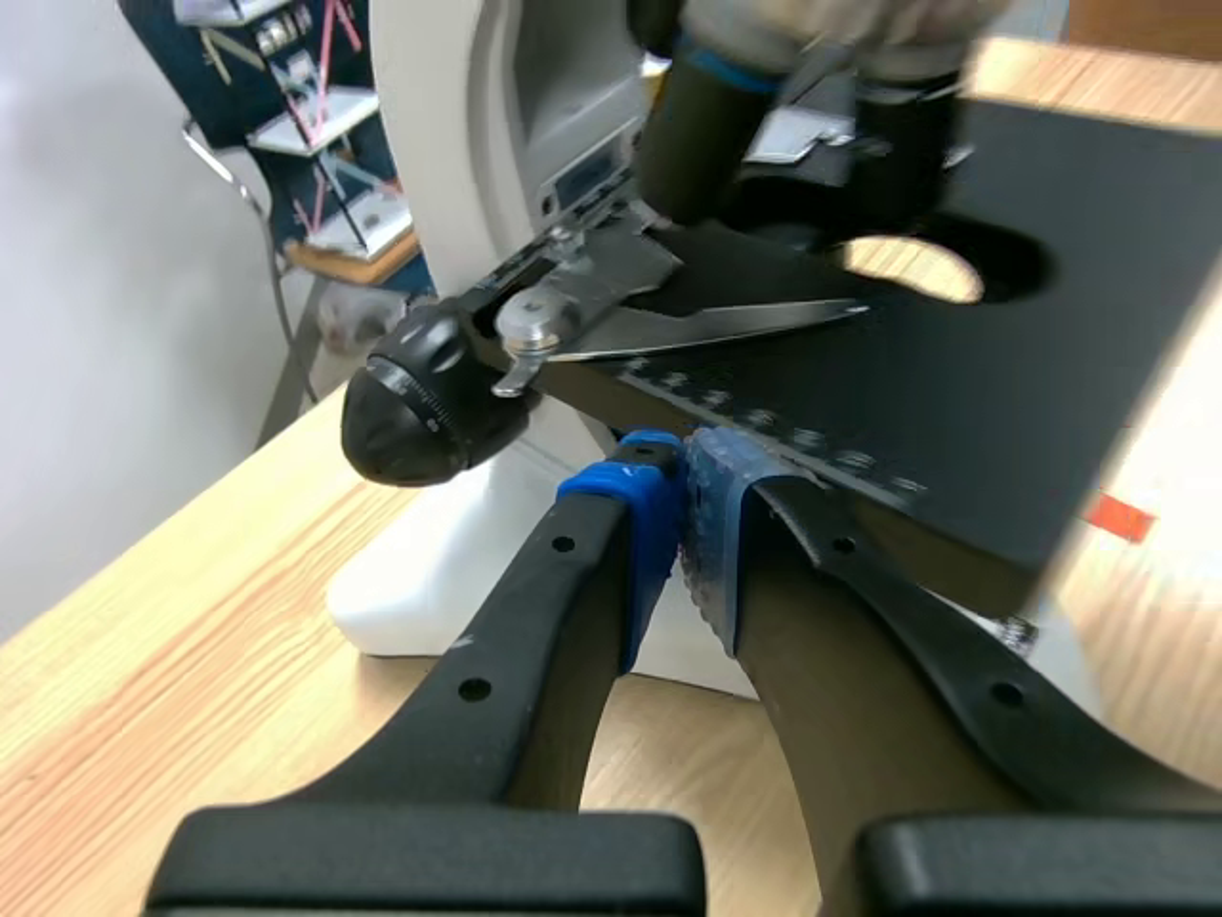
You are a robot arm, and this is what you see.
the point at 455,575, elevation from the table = 5.5 centimeters
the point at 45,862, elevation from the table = 0.0 centimeters
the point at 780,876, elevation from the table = 0.0 centimeters
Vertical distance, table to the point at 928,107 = 21.6 centimeters
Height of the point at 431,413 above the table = 13.6 centimeters
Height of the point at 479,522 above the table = 6.3 centimeters
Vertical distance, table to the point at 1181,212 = 18.3 centimeters
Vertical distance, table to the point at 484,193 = 19.0 centimeters
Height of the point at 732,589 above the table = 18.7 centimeters
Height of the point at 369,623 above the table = 3.7 centimeters
